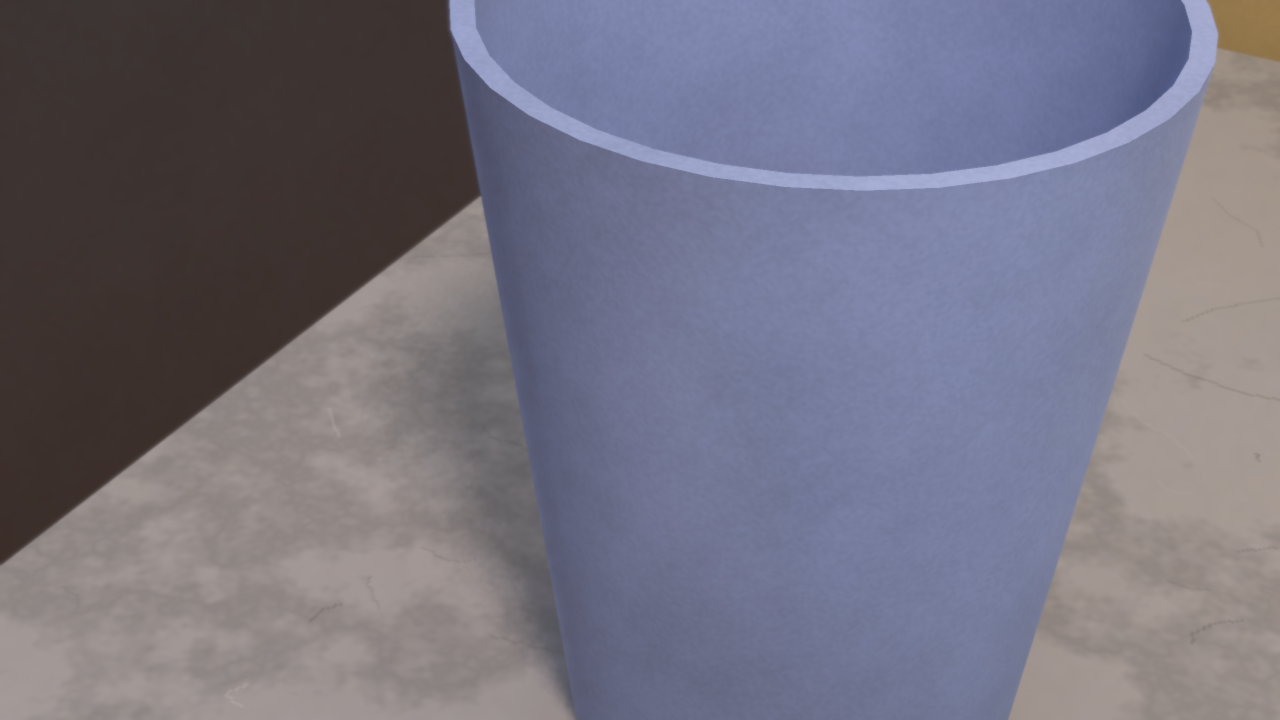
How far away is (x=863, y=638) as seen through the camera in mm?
274

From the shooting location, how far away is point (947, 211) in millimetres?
231

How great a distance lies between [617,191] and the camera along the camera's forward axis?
23.8 cm

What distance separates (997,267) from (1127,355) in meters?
0.171

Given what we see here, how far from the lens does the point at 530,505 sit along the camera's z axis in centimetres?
36.3

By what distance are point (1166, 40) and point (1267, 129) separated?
0.216 metres

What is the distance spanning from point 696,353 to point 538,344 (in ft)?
0.090

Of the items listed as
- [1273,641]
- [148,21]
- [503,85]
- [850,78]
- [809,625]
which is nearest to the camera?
[503,85]

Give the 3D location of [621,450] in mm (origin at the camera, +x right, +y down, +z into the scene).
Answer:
(-2, 11, 264)

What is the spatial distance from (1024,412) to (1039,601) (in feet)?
0.152

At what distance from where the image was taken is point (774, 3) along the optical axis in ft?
1.015

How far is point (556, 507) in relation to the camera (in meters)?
0.286

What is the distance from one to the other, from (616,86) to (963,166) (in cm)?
5.1

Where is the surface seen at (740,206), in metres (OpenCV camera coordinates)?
(0.011, -0.016, 0.231)

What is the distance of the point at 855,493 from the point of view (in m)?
0.257

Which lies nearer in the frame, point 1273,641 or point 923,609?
point 923,609

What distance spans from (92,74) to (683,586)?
464 mm

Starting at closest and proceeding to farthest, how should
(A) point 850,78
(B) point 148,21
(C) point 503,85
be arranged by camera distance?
(C) point 503,85 → (A) point 850,78 → (B) point 148,21

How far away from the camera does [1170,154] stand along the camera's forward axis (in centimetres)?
24.9

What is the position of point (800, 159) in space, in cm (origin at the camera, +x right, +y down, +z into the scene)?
(2.3, -2.9, 32.0)

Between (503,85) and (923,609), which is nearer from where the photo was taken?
(503,85)

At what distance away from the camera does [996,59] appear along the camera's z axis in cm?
30.3
